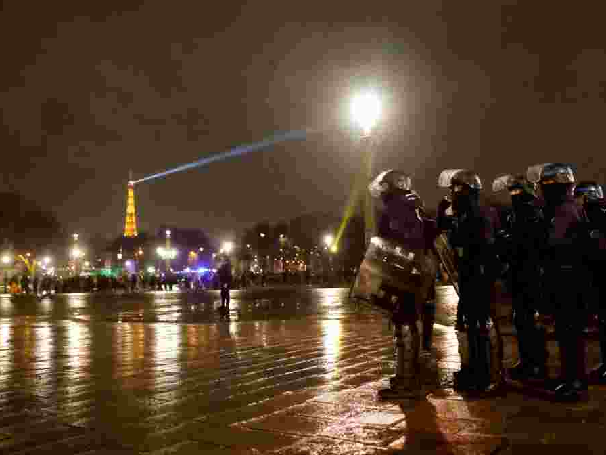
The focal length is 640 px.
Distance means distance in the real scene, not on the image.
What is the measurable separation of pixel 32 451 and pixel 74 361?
15.4 feet

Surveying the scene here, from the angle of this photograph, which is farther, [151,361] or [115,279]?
[115,279]

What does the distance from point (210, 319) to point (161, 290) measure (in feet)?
119

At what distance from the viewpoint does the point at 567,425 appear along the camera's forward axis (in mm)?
4463

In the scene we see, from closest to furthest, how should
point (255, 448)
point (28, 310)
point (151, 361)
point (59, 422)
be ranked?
point (255, 448) < point (59, 422) < point (151, 361) < point (28, 310)

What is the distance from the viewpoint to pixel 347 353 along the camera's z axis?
8922 millimetres

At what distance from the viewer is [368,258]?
18.5 ft

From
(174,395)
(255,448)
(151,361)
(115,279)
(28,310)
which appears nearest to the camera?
(255,448)

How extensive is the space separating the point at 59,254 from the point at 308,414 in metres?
77.1

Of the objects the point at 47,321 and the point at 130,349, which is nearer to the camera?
the point at 130,349

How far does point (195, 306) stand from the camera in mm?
25233

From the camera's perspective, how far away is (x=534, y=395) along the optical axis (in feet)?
18.2

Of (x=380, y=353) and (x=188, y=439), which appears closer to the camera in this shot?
(x=188, y=439)

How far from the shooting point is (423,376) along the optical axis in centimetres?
674

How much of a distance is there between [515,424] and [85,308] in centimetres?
2332

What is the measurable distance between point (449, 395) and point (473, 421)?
1.02 metres

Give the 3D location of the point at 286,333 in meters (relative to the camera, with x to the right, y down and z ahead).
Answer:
(-0.32, 2.04, 12.25)

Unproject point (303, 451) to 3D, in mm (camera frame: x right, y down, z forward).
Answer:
(2, 1400, 3975)

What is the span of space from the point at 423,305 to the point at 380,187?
121 cm

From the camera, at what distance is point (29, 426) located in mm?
4862

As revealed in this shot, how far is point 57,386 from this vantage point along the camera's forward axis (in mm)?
6607

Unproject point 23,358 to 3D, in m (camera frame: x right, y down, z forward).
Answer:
(-4.02, 1.88, 9.10)

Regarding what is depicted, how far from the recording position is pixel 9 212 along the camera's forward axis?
204ft
